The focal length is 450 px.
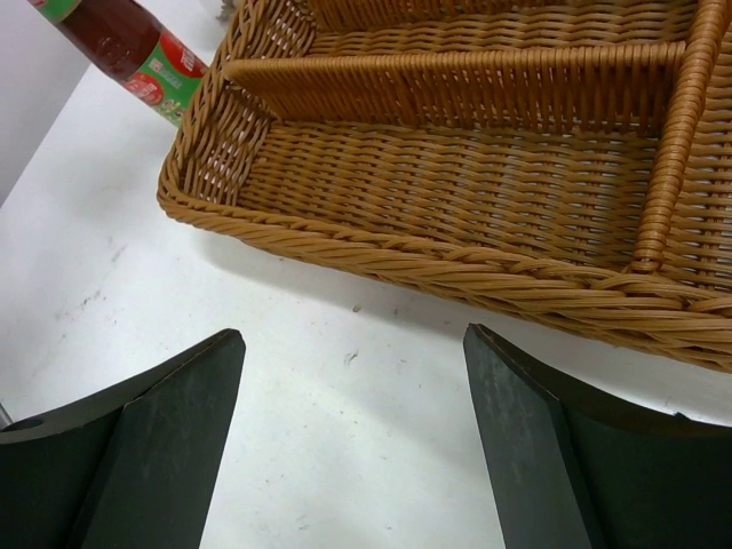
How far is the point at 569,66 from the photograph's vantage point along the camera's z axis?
18.1 cm

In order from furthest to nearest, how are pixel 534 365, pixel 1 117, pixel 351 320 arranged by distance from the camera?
pixel 1 117
pixel 351 320
pixel 534 365

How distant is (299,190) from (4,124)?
0.516 meters

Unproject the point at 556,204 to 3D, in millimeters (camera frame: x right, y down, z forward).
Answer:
(89, -35, 212)

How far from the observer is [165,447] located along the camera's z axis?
0.304ft

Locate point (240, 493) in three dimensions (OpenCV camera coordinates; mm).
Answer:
(-70, 119, 246)

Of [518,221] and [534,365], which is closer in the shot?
[534,365]

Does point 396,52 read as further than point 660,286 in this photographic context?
Yes

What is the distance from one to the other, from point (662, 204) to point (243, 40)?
0.890 ft

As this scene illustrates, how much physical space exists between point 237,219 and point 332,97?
9.8 centimetres

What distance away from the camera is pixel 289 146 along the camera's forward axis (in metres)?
0.309

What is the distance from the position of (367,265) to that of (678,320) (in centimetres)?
11.0

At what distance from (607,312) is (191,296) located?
10.67 inches

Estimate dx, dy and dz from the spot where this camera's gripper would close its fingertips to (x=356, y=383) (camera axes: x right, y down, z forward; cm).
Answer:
(-0.1, 3.6, 8.8)

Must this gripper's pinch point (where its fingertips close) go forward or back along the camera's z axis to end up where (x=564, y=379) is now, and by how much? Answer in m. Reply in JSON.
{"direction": "back", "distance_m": 0.055}

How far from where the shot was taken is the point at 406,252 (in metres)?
0.181

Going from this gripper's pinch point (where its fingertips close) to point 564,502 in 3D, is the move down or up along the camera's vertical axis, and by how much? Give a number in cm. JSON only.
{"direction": "down", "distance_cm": 1.8}

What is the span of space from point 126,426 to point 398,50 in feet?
0.950

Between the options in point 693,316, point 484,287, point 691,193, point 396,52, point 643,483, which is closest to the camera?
point 643,483

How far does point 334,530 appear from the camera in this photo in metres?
0.216

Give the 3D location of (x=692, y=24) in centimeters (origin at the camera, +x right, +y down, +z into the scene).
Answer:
(11.6, -9.1, 15.9)

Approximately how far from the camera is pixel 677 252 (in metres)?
0.181

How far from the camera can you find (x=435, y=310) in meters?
0.230

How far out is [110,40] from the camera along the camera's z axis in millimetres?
283

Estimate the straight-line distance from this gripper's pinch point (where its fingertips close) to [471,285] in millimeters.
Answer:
48

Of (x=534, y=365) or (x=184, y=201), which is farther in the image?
(x=184, y=201)

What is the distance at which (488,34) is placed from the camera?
26.6 centimetres
